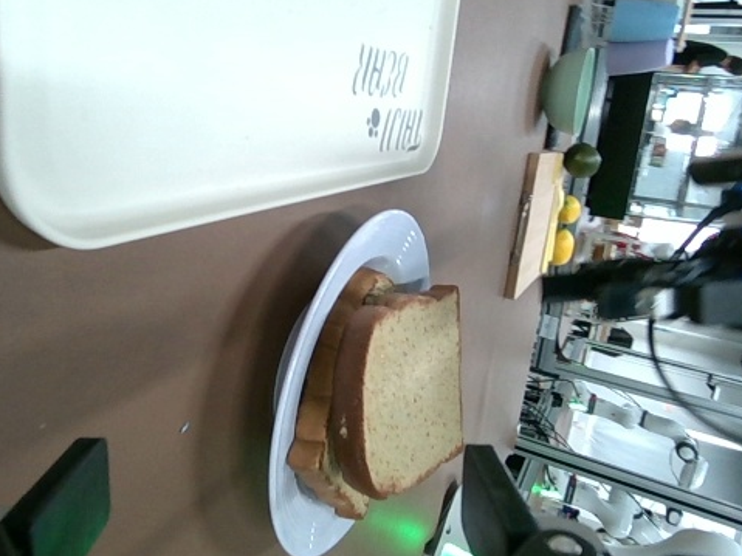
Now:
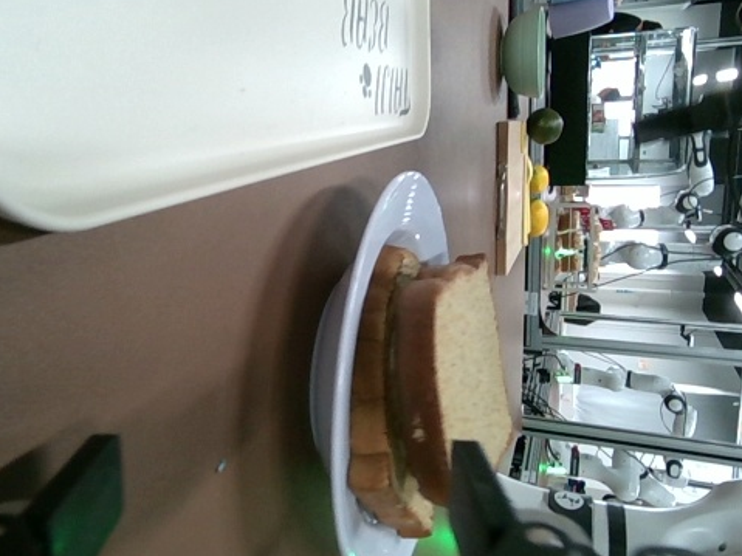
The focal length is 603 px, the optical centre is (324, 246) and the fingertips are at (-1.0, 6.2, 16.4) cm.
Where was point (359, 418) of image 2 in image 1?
[307, 410]
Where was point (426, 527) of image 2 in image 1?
[359, 511]
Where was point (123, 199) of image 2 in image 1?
[127, 226]
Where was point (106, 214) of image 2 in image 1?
[111, 238]
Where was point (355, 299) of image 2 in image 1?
[315, 313]
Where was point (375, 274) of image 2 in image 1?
[345, 293]
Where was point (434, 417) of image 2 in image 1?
[356, 419]
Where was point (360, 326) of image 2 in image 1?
[320, 334]
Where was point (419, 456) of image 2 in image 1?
[343, 449]
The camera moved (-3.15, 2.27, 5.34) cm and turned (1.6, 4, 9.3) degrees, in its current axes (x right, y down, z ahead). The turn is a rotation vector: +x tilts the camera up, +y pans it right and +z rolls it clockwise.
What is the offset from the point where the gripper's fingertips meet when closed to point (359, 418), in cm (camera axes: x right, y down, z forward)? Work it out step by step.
In image 1: (307, 410)
Lens distortion: small
Without the rotation = (307, 410) rotated by (-1.6, -4, -9.3) degrees = (293, 433)
Shift in x = 293 − 359 = -66 px
Pixels from centre = 293 − 324 = -31 px
Depth = (focal length × move right − pixels from centre × move ahead) ÷ shift = (603 × (-3.15) − (-31) × 5.34) ÷ (-66) = (-1899.45 − (-165.54)) ÷ (-66) = -1733.91 ÷ (-66) = 26.3 cm
Right of the camera = (x − centre x) × depth ÷ focal length = (359 − 324) × 26.3 ÷ 603 = 1.5 cm
Down from the camera = (y − centre y) × depth ÷ focal length = (418 − 246) × 26.3 ÷ 603 = 7.5 cm
From the fingertips = (right, down, depth) − fingertips = (1.5, 7.5, 26.3) − (-1.0, 6.2, 16.4) = (2.5, 1.3, 9.9) cm
If I closed now, would that point be between the fingertips? no
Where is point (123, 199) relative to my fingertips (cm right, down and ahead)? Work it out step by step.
In image 1: (127, 226)
Lens distortion: small
Without the rotation = (127, 226) rotated by (-1.6, -4, -9.3) degrees = (80, 279)
Shift in y = 279 − 199 = 80 px
Pixels from centre = 279 − 246 = 33 px
Depth = (focal length × move down − pixels from centre × move ahead) ÷ shift = (603 × 2.27 − 33 × 5.34) ÷ 80 = (1368.81 − 176.22) ÷ 80 = 1192.59 ÷ 80 = 14.9 cm
Right of the camera = (x − centre x) × depth ÷ focal length = (123 − 324) × 14.9 ÷ 603 = -5.0 cm
Down from the camera = (y − centre y) × depth ÷ focal length = (199 − 246) × 14.9 ÷ 603 = -1.2 cm
From the fingertips = (right, down, depth) − fingertips = (-5.0, -1.2, 14.9) − (-1.0, 6.2, 16.4) = (-4.0, -7.4, -1.5) cm
If I closed now, would that point be between the fingertips? no
